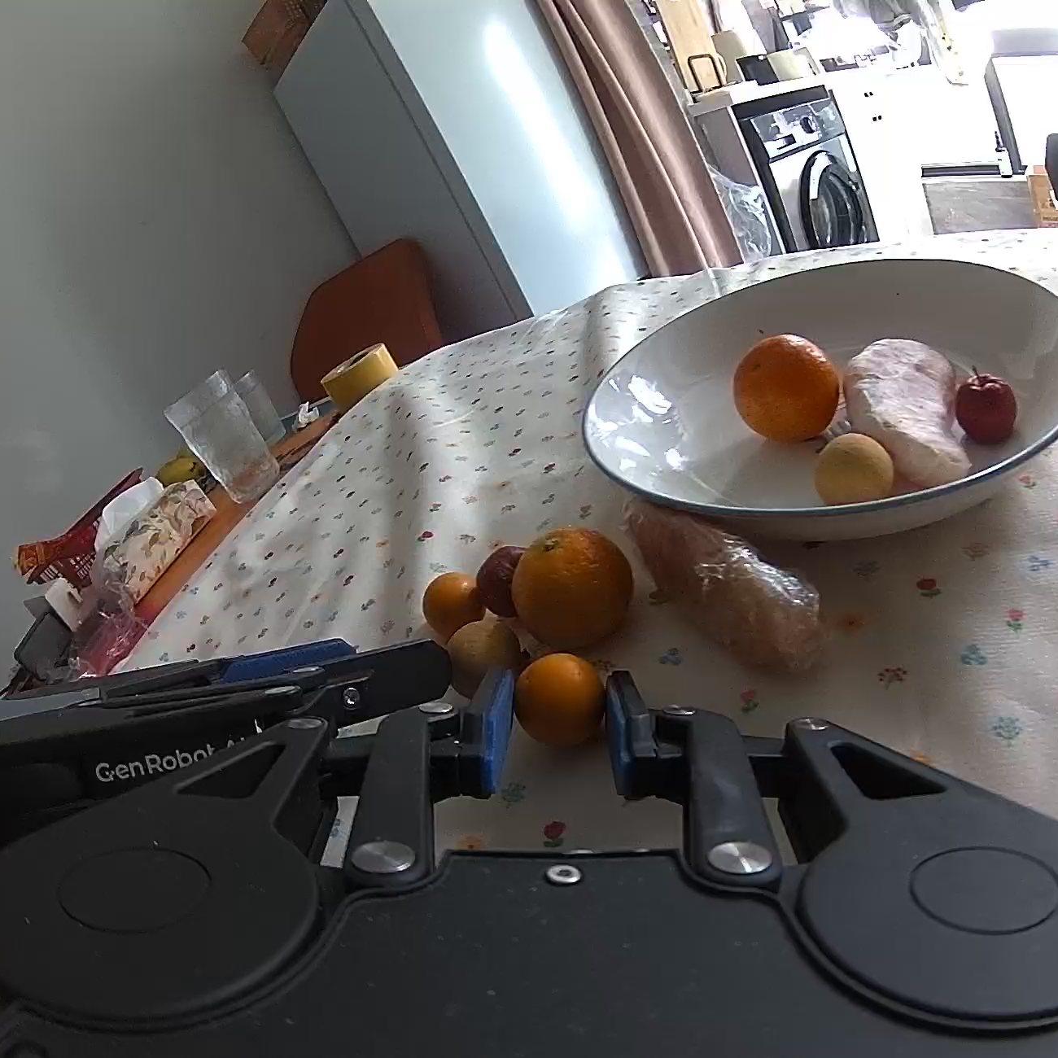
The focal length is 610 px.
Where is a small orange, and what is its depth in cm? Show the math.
Position in the image: (558, 698)
Endpoints: (556, 747), (562, 653)
Apparent span = √((562 - 556)² + (747 - 653)²) = 94 px
True span ≈ 2.1 cm
Distance = focal length · true span / apparent span = 610 · 2.1 / 94 = 13.6 cm
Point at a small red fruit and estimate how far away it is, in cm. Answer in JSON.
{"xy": [986, 409], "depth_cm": 16.1}
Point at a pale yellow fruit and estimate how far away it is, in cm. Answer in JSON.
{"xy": [854, 469], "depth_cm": 16.3}
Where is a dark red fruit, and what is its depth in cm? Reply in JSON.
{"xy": [501, 580], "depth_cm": 20.7}
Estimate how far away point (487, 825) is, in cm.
15.0
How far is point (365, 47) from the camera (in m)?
0.77
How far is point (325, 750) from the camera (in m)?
0.09
